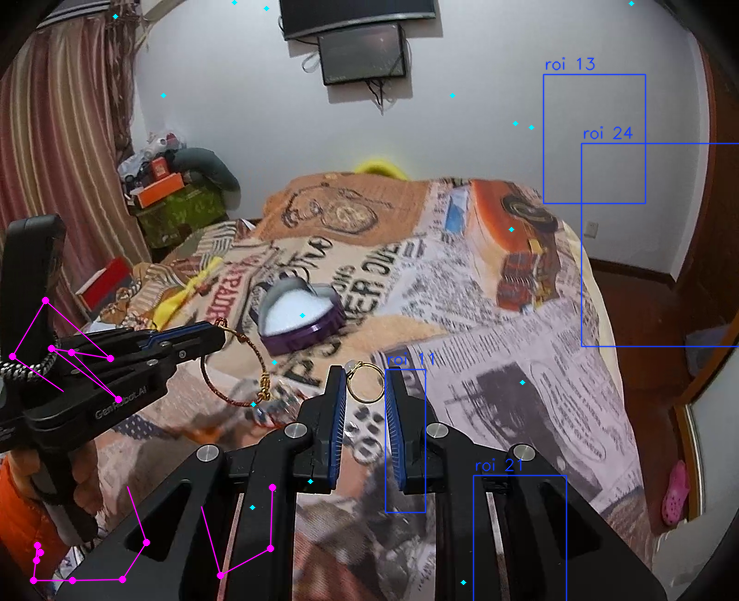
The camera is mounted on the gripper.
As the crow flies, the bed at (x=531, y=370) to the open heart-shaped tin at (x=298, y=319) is 26.0 centimetres.
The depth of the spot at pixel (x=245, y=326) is 35.5 centimetres.
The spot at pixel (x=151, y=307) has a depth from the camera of 71.7 centimetres.
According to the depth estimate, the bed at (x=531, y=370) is 24.9 centimetres from the camera.
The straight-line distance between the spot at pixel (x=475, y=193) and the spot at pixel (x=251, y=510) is 76.2 centimetres.
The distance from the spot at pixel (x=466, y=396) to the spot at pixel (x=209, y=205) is 179.8 centimetres.
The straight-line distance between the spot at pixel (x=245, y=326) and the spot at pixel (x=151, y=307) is 61.6 centimetres.
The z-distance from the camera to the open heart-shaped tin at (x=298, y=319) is 31.9 centimetres.
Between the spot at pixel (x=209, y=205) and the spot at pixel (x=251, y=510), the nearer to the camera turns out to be the spot at pixel (x=251, y=510).
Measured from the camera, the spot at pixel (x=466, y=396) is 23.5 centimetres away.
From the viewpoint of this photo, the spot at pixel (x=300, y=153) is 137.6 centimetres away.
